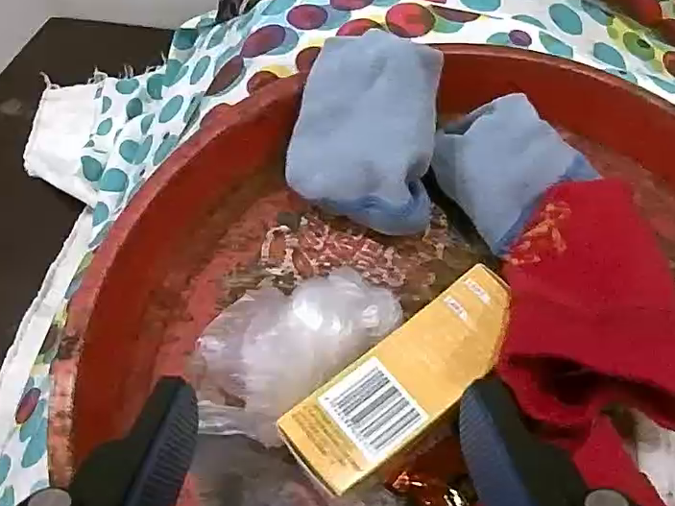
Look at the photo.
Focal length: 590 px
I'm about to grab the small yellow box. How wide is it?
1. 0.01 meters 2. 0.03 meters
2

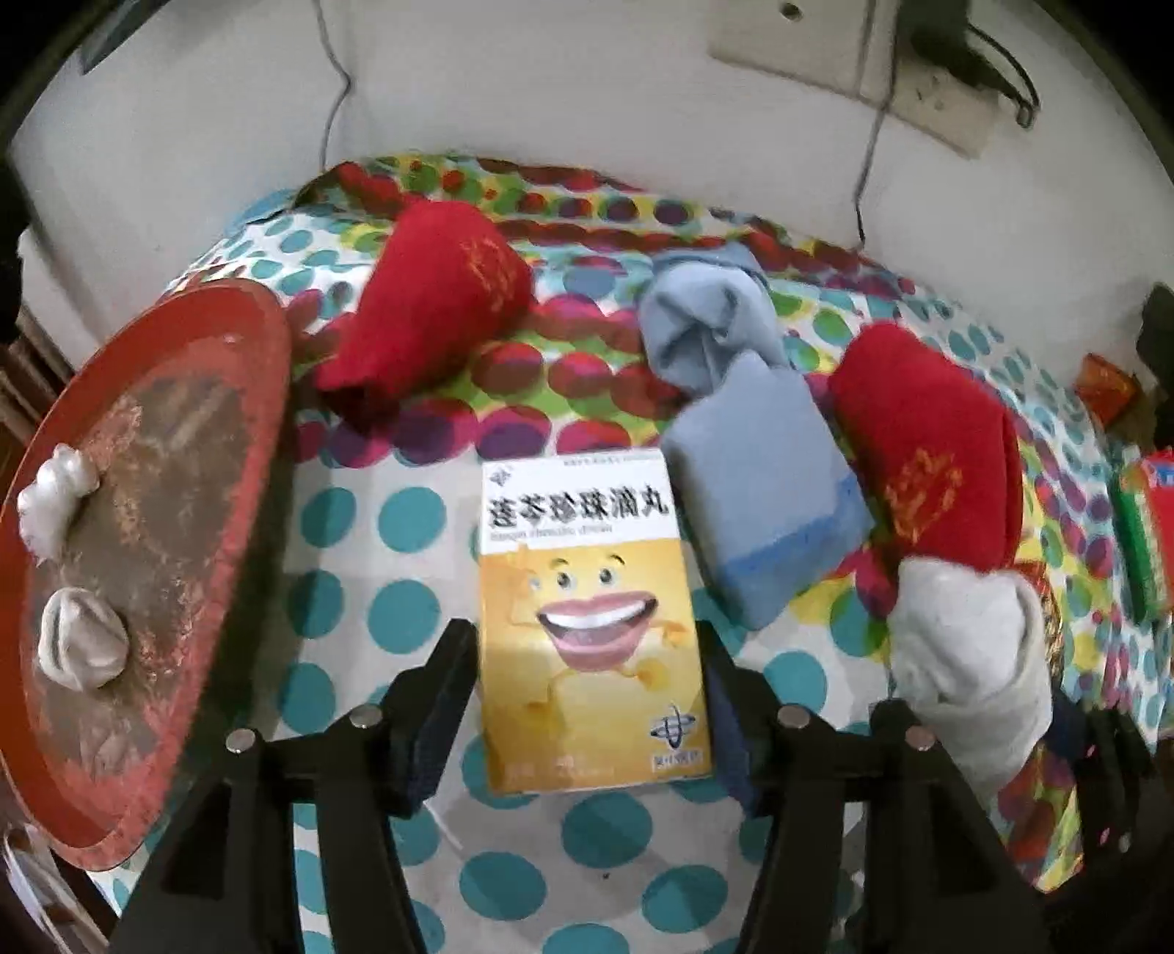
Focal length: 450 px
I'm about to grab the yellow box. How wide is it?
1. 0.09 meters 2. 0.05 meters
2

